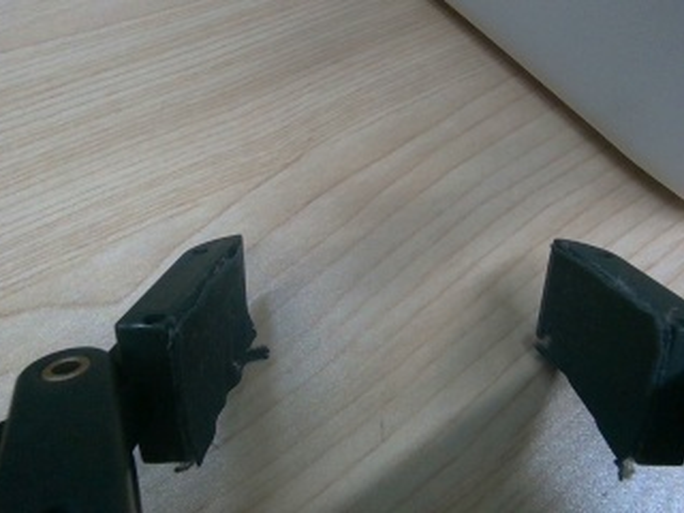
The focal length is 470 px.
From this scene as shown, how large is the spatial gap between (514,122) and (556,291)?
0.07 meters

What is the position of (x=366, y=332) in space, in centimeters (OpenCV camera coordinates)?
(0.6, 1.7, 10.4)

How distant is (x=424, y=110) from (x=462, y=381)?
80 mm

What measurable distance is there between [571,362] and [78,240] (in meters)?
0.12

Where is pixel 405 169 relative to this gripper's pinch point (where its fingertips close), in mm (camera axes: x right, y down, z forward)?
(5, -31, 13)

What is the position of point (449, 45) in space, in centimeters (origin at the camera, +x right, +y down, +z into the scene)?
(3.5, -6.9, 15.0)

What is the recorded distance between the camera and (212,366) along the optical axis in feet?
0.25

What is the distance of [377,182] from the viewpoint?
0.12m

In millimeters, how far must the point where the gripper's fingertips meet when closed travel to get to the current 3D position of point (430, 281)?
10

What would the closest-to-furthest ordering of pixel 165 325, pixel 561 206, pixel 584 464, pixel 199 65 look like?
1. pixel 165 325
2. pixel 584 464
3. pixel 561 206
4. pixel 199 65

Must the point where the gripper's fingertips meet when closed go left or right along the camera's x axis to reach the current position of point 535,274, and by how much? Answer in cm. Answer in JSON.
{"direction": "right", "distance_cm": 3.4}

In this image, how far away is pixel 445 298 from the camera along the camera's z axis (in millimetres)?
108

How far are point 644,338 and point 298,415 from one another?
0.06m

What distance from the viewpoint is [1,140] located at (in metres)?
0.13

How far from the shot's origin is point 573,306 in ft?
0.27

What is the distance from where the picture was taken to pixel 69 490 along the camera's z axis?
0.05 metres

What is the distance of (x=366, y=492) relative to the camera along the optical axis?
0.292 ft

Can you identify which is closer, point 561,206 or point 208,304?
point 208,304

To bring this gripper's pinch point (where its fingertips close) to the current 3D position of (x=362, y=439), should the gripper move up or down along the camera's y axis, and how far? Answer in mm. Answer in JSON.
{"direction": "down", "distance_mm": 29}

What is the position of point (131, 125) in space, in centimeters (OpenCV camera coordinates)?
(-6.1, -3.8, 13.5)

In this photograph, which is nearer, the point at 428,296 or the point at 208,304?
the point at 208,304

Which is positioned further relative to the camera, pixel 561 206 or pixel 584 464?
pixel 561 206

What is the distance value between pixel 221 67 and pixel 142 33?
0.107ft

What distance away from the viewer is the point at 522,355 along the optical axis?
0.10 metres

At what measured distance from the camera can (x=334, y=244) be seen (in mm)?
115

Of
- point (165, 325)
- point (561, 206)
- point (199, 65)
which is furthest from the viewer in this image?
point (199, 65)
